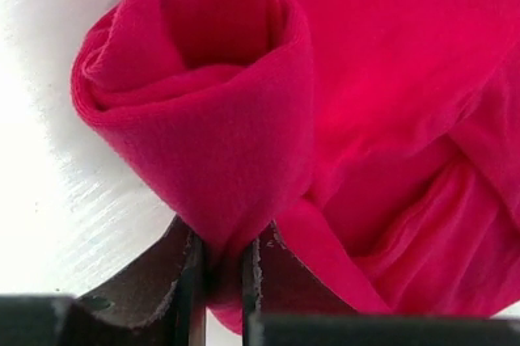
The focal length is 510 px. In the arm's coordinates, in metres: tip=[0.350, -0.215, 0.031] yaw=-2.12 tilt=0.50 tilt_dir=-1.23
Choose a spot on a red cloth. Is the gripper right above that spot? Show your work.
Red cloth: at (410, 67)
Where the gripper would land: (219, 184)
Offset right in the image ≈ 0.060 m
Offset up in the image ≈ 0.033 m
Image right, in the arm's axes = (cos(yaw), sin(yaw)) = (cos(-2.12), sin(-2.12)) = (-0.522, -0.853)
Image up, in the arm's axes = (-sin(yaw), cos(yaw)) = (0.853, -0.522)
Move = offset right × image right + offset up × image up = 0.060 × (-0.522, -0.853) + 0.033 × (0.853, -0.522) = (-0.003, -0.068) m
New position = tip + move = (0.350, -0.215) + (-0.003, -0.068) = (0.347, -0.283) m
Distance to move = √((-0.003)² + (-0.068)²) = 0.068 m
Lined up (within 0.02 m)? 0.068 ≥ 0.02, so no
